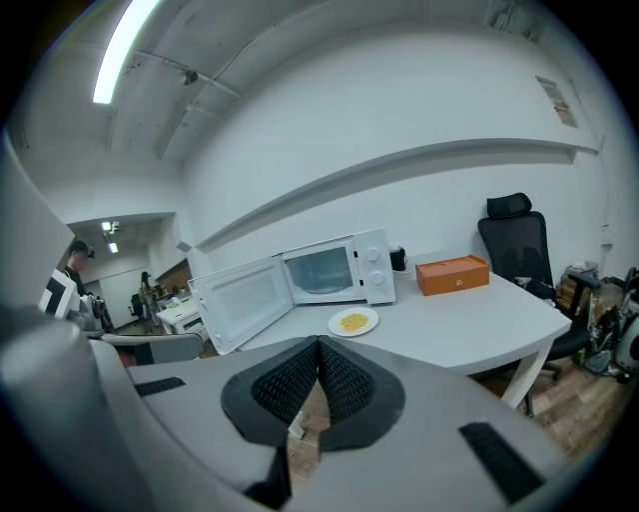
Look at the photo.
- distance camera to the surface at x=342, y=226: 123.9 cm.
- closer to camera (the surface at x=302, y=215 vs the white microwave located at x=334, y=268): The white microwave located at x=334, y=268.
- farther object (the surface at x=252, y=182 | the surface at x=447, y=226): The surface at x=252, y=182.
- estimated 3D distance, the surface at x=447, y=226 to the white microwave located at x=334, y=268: 91.5 cm.
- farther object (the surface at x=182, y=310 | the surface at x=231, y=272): The surface at x=182, y=310.
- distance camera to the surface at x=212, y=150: 153.0 cm.
